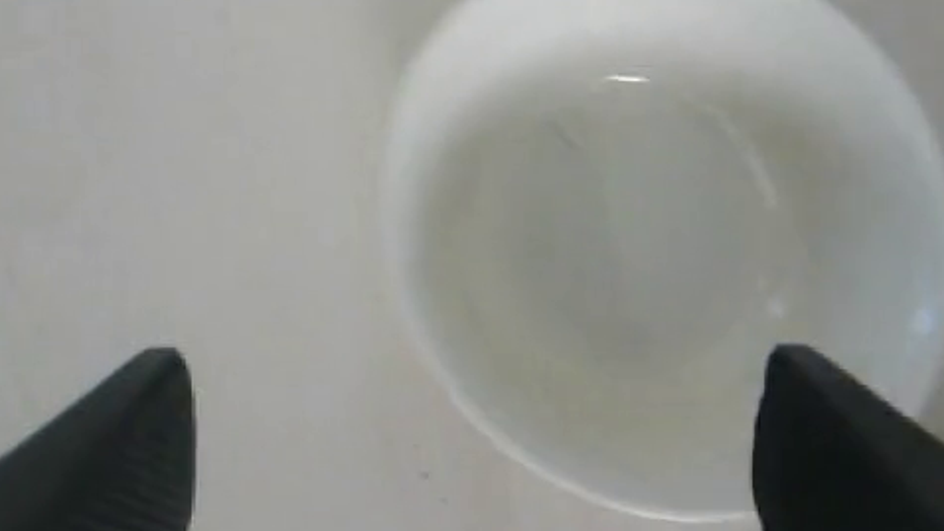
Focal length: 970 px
Could you work out how far sideways the hand needs to shift to line up with the white bowl @ 670,226?
a: left: 2.0 in
b: right: 2.0 in
-> b
Forward gap along the tool axis between gripper tips and the white bowl @ 670,226?
a: 8.7 in
b: 5.5 in
-> b
